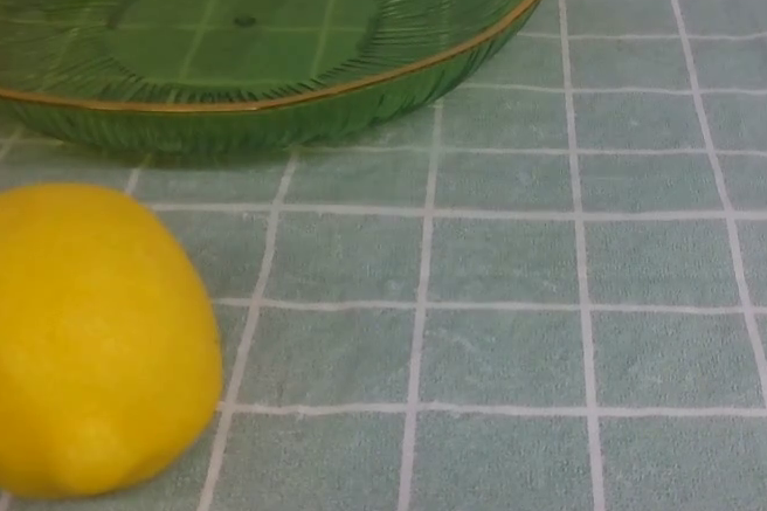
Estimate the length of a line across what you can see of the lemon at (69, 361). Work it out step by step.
Real size: about 7.6 cm
Opposite edges: (25, 186), (102, 492)
Size in pixels = sqrt((102 - 25)^2 + (492 - 186)^2) = 316 px
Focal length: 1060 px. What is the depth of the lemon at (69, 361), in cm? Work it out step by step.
Depth = focal length * real size / size in pixels = 1060 * 7.6 / 316 = 25.5 cm
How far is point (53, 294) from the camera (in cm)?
23.4
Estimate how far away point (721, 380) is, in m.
0.293
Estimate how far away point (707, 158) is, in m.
0.370
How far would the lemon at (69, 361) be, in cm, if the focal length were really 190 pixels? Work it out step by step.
Depth = focal length * real size / size in pixels = 190 * 7.6 / 316 = 4.6 cm
